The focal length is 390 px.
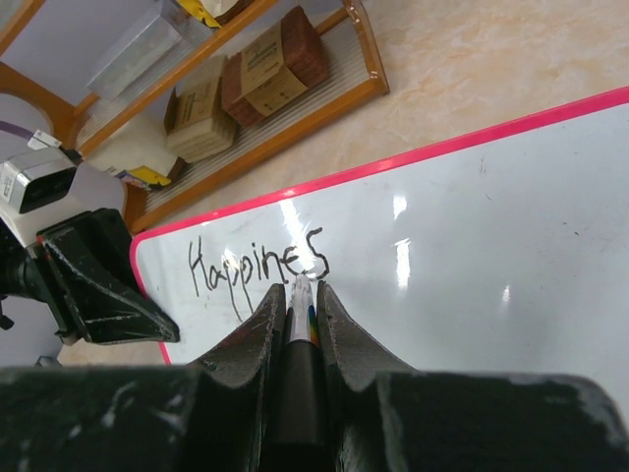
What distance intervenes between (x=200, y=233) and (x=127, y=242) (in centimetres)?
11.1

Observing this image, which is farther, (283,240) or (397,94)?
(397,94)

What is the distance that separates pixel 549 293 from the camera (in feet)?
0.537

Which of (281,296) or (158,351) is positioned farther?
(158,351)

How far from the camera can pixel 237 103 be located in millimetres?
526

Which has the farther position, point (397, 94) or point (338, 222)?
point (397, 94)

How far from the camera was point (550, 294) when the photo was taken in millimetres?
163

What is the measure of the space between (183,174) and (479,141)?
1.834 feet

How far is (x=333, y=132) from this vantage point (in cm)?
49.6

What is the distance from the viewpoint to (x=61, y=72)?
617mm

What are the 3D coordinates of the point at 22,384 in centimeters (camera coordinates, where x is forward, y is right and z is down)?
(3.4, -2.6, 1.3)

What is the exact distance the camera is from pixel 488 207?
0.168 m

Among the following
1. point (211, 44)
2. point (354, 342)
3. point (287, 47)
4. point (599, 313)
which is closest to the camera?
point (354, 342)

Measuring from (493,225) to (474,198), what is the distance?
15 millimetres

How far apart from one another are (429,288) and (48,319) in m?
0.781

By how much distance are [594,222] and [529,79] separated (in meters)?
0.280

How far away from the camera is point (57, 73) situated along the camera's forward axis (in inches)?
24.21

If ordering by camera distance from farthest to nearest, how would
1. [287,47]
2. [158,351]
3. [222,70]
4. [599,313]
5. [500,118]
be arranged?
[222,70] > [158,351] > [287,47] > [500,118] > [599,313]

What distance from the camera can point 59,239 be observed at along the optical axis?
0.291 metres

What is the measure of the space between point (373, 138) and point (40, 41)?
1.797ft

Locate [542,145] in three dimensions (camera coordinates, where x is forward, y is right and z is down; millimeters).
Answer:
(153, 91, -38)

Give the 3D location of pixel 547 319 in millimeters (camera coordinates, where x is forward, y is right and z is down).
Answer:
(166, 102, 35)

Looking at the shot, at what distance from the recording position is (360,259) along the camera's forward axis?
20.7 centimetres
